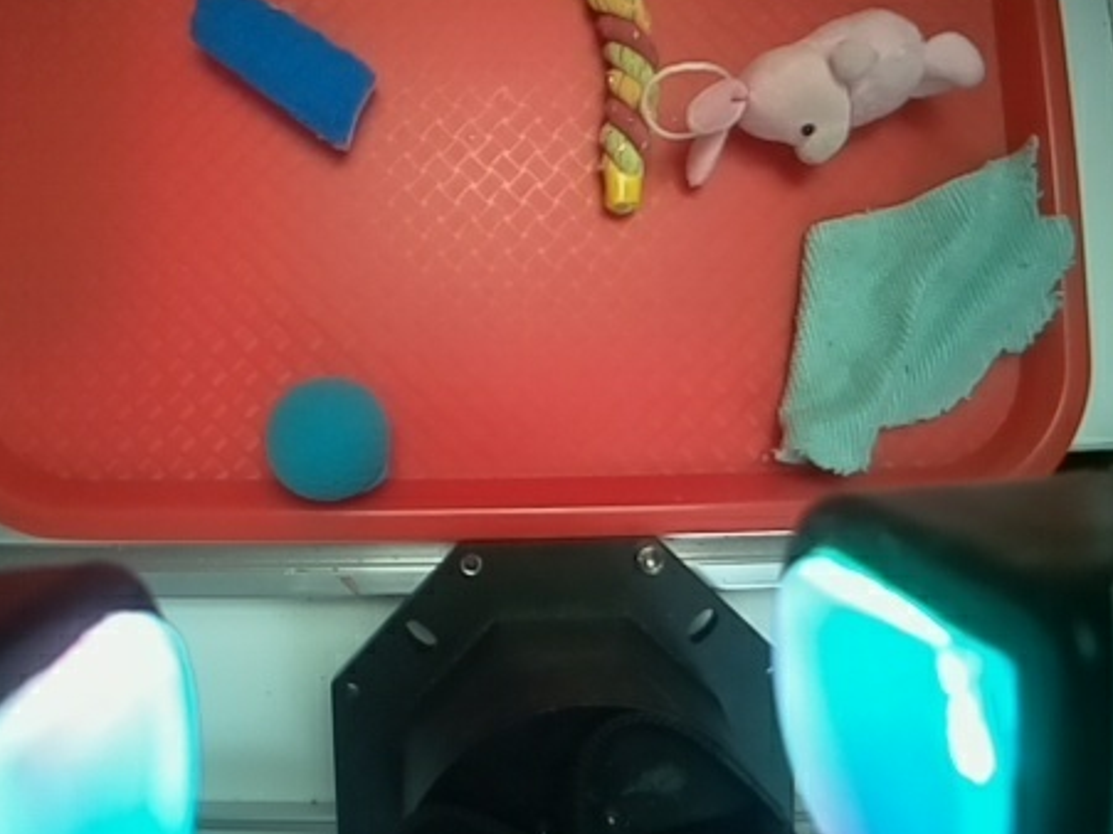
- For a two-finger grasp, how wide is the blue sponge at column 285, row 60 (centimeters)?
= 2.9
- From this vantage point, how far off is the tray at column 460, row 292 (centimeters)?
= 28.3
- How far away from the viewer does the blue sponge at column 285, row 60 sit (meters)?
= 0.271
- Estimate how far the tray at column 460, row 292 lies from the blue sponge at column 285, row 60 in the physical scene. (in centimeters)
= 9.8
